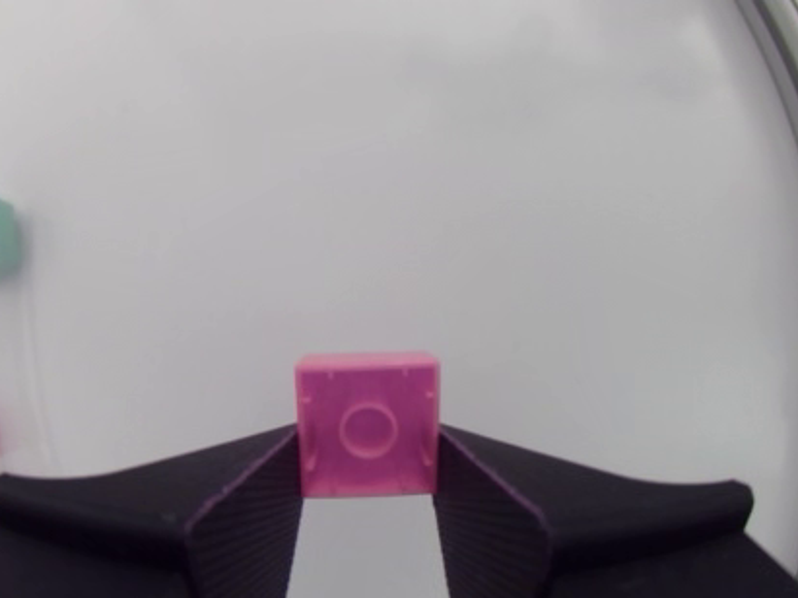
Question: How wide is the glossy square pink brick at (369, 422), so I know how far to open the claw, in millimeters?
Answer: For the glossy square pink brick at (369, 422), the width is 31mm.

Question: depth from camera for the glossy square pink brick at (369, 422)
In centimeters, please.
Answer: From where the picture was taken, the glossy square pink brick at (369, 422) is about 9cm away.

